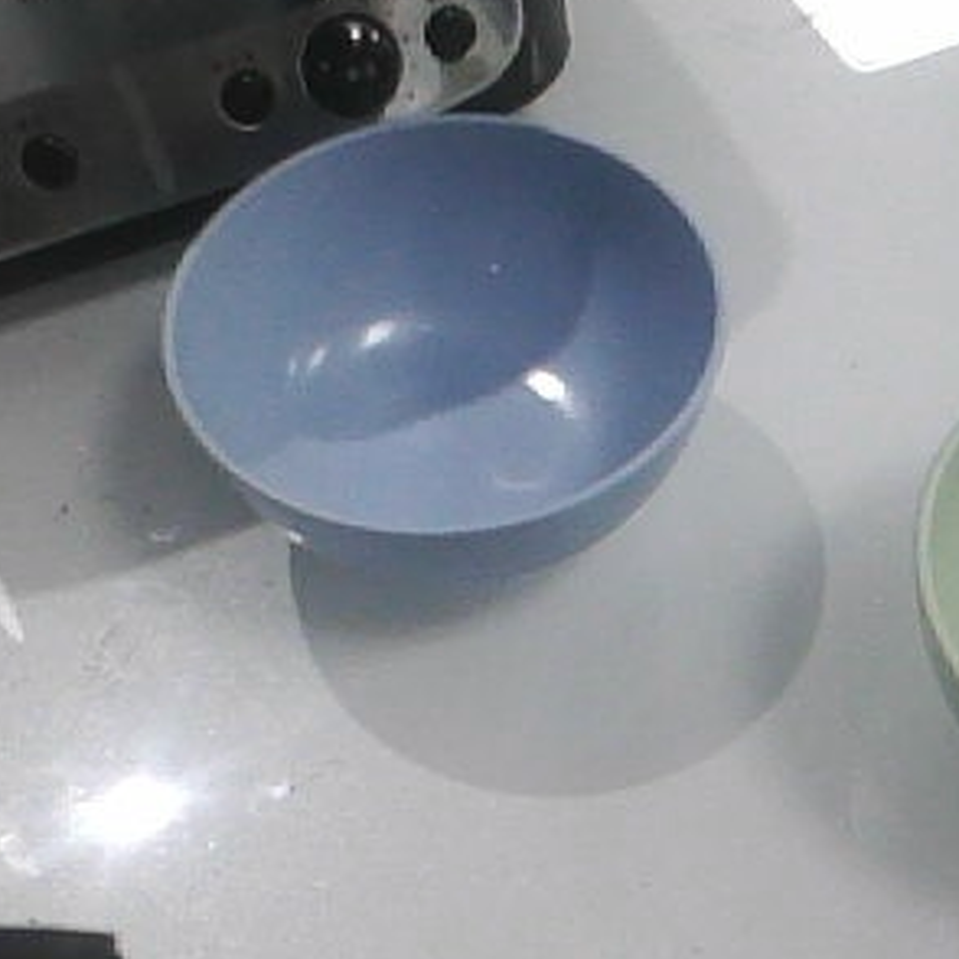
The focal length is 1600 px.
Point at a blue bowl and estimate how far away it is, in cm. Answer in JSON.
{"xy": [438, 344], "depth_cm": 44.2}
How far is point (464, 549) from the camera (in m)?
0.35
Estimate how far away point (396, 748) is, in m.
0.39
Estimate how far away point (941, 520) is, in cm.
34.9
